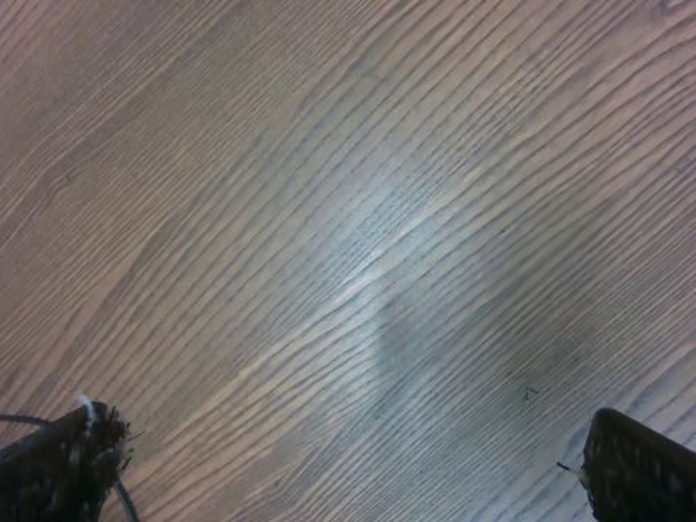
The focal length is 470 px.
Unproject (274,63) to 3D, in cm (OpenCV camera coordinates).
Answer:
(-5.2, -14.1, 33.5)

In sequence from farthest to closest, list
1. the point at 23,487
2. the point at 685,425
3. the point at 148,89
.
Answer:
1. the point at 148,89
2. the point at 685,425
3. the point at 23,487

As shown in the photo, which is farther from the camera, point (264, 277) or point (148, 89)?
point (148, 89)

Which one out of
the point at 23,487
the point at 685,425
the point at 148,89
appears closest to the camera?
the point at 23,487

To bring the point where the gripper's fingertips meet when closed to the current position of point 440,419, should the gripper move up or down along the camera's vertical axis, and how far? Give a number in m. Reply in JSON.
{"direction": "down", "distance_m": 0.068}

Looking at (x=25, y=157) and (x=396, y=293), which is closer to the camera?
(x=396, y=293)

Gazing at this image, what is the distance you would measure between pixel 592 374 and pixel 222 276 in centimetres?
25.2

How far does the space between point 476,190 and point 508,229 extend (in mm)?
32

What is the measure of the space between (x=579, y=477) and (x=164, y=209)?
0.332 meters

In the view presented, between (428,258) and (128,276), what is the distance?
0.725 ft

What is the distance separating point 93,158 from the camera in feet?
1.192

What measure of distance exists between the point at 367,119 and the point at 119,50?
8.05 inches

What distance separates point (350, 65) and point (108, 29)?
19.7cm

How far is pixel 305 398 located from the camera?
12.65 inches

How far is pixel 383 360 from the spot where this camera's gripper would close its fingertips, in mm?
220

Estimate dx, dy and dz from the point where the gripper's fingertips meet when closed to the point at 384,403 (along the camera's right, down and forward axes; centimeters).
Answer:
(2.2, 6.0, 21.5)

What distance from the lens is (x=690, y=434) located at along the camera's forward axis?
0.272 m

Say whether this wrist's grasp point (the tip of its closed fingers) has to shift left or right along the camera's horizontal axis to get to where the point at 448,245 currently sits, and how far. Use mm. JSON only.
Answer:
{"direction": "right", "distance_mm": 64}

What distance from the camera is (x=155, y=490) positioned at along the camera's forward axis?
34.2cm

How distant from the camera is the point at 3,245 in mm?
377

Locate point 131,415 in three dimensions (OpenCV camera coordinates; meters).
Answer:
(-0.159, 0.113, 0.348)

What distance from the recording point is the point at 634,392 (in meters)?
0.279

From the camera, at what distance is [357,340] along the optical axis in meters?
0.315

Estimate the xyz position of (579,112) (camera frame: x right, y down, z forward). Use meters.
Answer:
(0.146, -0.094, 0.291)

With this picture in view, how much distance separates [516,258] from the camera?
29.6 cm

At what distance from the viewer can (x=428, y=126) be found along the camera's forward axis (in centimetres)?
31.1

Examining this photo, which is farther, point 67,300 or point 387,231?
point 67,300
